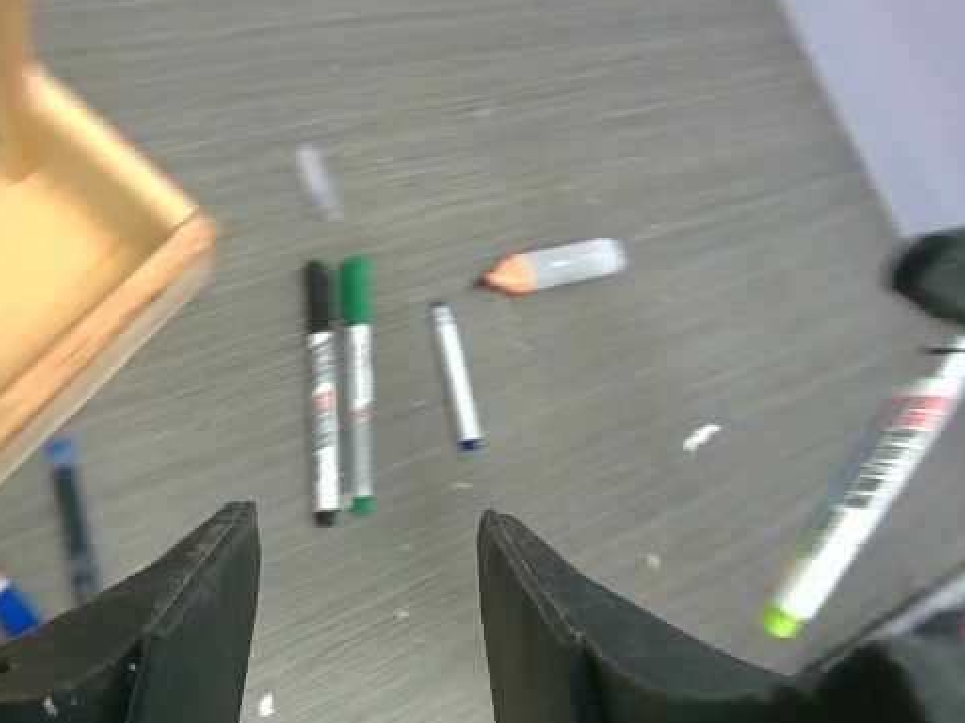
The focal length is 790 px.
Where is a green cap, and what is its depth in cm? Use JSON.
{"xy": [357, 311], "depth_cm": 42.1}
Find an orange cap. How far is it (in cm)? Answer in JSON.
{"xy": [512, 274], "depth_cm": 45.9}
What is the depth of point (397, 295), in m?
0.443
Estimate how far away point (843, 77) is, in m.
0.643
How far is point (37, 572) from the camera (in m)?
0.342
